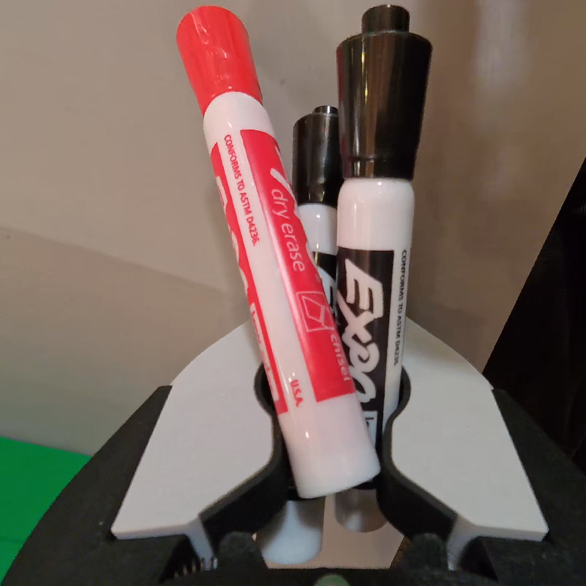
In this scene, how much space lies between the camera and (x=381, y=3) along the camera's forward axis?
0.13 m

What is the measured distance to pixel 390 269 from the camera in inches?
3.09

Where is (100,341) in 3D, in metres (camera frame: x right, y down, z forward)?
(-0.075, 0.022, 0.155)

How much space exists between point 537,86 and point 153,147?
5.15 inches

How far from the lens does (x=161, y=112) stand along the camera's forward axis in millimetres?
140

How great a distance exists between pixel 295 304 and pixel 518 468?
5.6cm

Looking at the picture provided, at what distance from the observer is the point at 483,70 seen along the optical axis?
12.6cm

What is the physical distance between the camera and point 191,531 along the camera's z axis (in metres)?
0.06

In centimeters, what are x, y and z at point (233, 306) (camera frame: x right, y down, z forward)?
(-2.2, 0.7, 14.8)

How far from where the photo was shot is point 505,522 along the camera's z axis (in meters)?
0.05

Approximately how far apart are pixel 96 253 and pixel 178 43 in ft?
0.26

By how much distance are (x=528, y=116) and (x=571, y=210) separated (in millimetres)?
113

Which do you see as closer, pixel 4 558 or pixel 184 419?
pixel 184 419

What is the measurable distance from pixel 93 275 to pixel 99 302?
1.1 centimetres

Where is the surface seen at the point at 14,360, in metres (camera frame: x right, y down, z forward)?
(-0.110, 0.030, 0.160)

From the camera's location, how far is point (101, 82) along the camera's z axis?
0.459ft

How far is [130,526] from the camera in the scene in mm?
61

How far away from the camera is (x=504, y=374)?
0.20m
